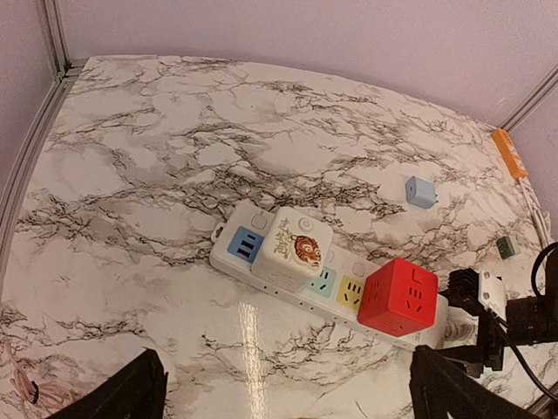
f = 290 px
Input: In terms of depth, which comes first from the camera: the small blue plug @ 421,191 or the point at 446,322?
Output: The point at 446,322 is closest.
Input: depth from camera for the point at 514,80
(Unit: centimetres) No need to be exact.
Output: I'd say 59cm.
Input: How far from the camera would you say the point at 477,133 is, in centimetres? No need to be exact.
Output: The point at 477,133 sits about 65cm away.
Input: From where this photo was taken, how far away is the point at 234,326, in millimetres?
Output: 290mm.
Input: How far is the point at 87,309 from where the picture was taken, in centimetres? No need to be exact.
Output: Estimated at 25cm.
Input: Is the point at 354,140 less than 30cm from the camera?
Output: No
